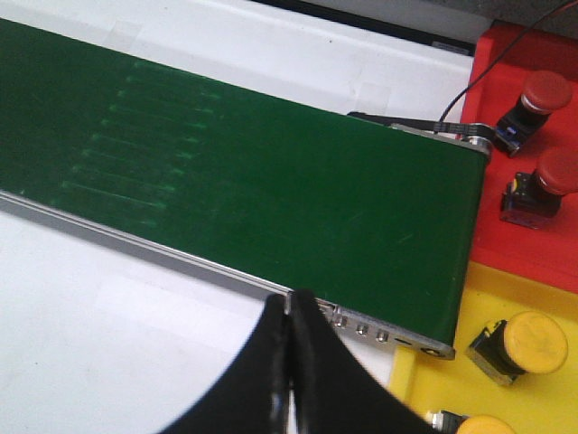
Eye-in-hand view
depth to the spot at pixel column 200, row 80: 37.2 centimeters
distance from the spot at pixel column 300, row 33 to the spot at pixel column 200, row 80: 16.5 centimeters
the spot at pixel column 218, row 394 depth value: 7.1 centimeters
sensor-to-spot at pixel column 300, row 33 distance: 48.6 centimeters
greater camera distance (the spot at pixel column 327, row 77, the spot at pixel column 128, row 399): the spot at pixel column 327, row 77
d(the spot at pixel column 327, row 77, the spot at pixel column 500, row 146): 18.1 centimeters
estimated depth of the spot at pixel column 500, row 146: 41.4 centimeters
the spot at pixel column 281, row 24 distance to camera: 49.2 centimeters
